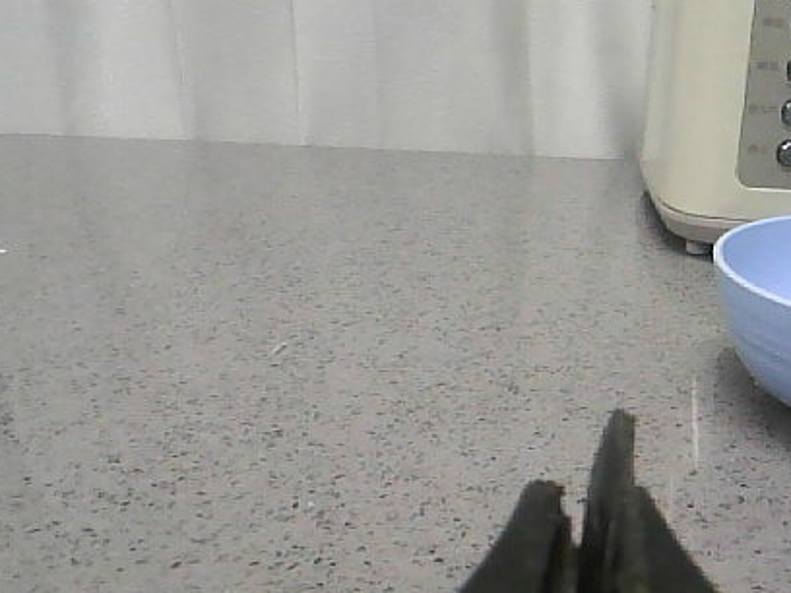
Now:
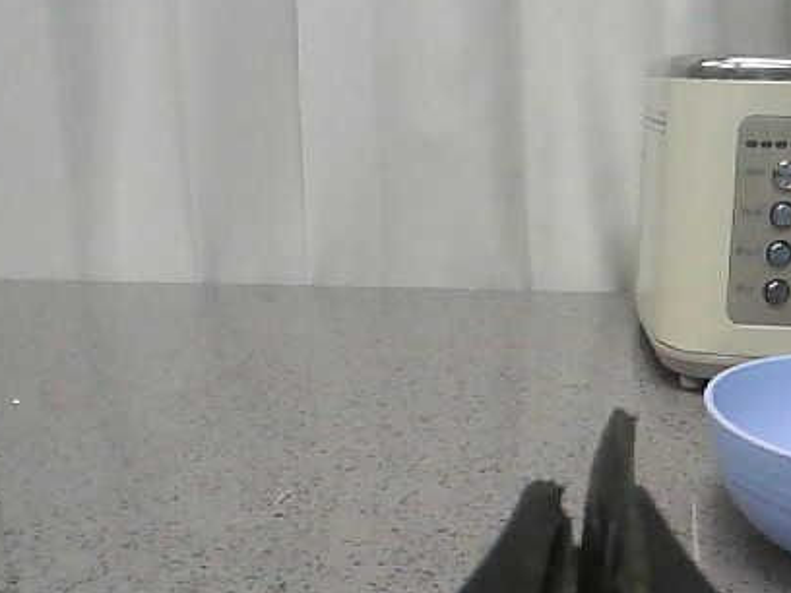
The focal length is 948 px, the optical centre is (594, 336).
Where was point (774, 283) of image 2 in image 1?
[788, 144]
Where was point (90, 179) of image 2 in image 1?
[71, 26]
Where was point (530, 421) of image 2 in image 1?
[531, 282]
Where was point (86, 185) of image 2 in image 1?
[67, 32]
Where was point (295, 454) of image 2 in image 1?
[291, 308]
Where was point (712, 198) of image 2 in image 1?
[726, 50]
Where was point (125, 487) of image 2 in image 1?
[116, 335]
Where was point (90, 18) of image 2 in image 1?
out of view
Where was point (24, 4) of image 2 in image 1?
out of view
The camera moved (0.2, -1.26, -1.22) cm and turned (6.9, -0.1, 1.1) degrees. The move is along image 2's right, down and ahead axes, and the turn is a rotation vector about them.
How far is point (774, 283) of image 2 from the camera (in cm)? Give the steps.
Same point in image 1: (788, 144)
Lens distortion: small
Without the rotation = (788, 144) rotated by (-6.9, 0.1, -1.1) degrees = (784, 257)
Disparity in y = 257 − 283 = -26 px
Pixels from centre = 257 − 336 = -79 px
Depth = (focal length × move down − pixels from centre × move ahead) ÷ disparity = (948 × (-1.26) − (-79) × (-1.22)) ÷ (-26) = (-1194.48 − 96.38) ÷ (-26) = -1290.86 ÷ (-26) = 49.6 cm
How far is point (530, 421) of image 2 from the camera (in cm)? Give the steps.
Same point in image 1: (531, 282)
Lens distortion: small
Without the rotation = (531, 282) rotated by (-6.9, 0.1, -1.1) degrees = (533, 398)
Disparity in y = 398 − 421 = -23 px
Pixels from centre = 398 − 336 = 62 px
Depth = (focal length × move down − pixels from centre × move ahead) ÷ disparity = (948 × (-1.26) − 62 × (-1.22)) ÷ (-23) = (-1194.48 − (-75.64)) ÷ (-23) = -1118.84 ÷ (-23) = 48.6 cm
